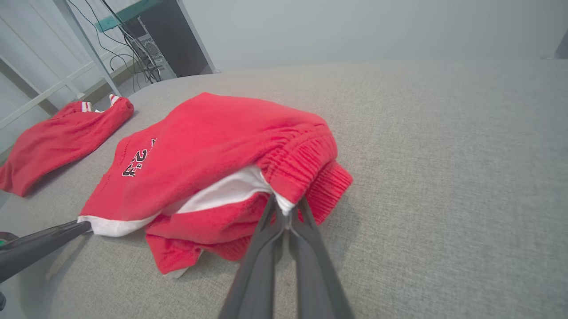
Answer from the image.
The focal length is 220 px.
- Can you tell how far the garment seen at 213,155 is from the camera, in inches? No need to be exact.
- 5 inches, roughly.
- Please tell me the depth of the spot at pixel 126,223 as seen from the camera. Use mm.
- Its depth is about 171 millimetres.
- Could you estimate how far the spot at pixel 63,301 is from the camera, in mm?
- About 181 millimetres.
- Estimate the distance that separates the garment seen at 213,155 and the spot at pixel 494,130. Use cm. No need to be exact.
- I'd say 23 centimetres.
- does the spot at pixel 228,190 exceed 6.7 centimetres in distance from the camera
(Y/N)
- Y
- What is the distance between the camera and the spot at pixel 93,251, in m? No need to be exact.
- I'd say 0.20 metres.
